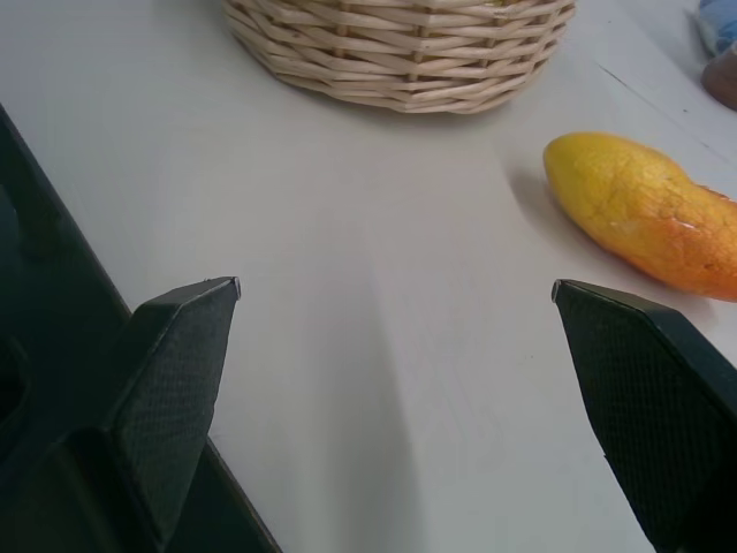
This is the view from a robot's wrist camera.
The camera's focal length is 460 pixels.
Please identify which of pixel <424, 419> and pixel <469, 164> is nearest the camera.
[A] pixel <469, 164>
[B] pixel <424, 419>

[B]

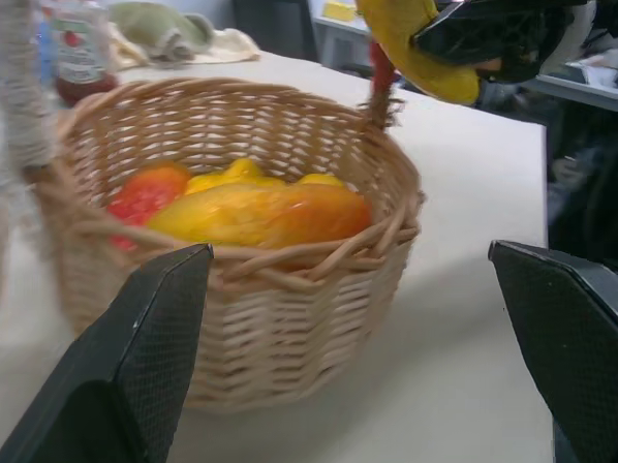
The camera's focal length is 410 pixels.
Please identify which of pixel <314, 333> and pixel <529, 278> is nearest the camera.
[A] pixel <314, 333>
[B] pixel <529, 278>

[B]

